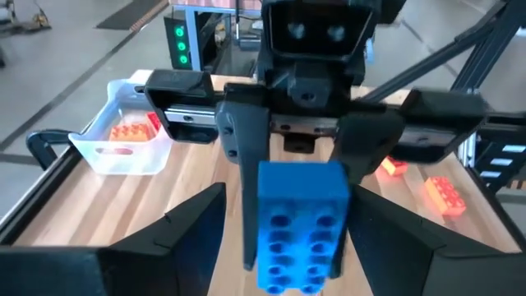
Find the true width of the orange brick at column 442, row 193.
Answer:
roughly 4.0 centimeters
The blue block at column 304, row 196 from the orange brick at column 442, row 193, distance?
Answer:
roughly 45.5 centimeters
